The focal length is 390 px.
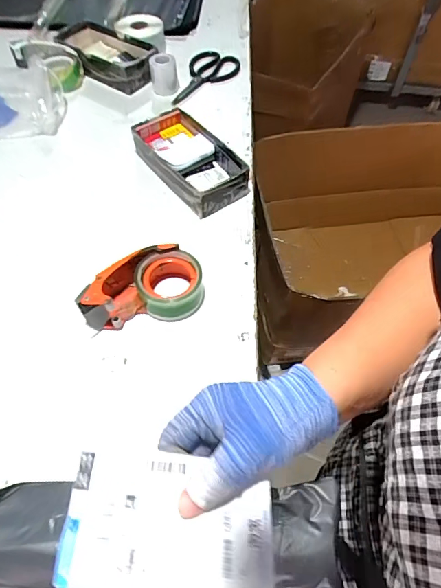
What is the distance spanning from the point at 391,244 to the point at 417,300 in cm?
124.7

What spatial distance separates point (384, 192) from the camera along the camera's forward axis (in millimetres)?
1333

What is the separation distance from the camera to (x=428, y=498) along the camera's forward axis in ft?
0.694

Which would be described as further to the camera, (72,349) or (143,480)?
(72,349)

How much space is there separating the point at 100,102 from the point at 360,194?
2.932 ft

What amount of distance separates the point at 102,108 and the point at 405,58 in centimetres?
181.7

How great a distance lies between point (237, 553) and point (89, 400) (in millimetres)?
289

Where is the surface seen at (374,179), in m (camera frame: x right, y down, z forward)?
(0.504, -0.376, 1.291)

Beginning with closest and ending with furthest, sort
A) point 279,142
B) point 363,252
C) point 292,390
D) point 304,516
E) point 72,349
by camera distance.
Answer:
point 292,390, point 304,516, point 72,349, point 279,142, point 363,252

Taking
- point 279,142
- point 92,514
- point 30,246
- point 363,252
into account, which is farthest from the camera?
point 363,252

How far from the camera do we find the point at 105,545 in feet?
0.765

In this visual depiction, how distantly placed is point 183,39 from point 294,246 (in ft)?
2.408

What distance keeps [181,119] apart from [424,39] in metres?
1.719

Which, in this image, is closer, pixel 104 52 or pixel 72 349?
pixel 72 349

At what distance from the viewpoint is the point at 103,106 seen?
805 mm

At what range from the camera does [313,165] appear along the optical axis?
1.215 metres

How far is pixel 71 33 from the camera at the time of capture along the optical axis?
2.917 feet

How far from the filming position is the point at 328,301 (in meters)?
0.846

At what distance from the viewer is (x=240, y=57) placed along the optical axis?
0.890 meters

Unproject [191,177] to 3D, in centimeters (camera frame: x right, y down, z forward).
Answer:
(-4.9, -19.9, 67.2)

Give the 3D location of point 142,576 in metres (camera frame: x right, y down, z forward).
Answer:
(-0.046, 0.165, 0.230)

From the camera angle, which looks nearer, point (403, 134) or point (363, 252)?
point (403, 134)

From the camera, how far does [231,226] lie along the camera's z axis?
2.068 ft
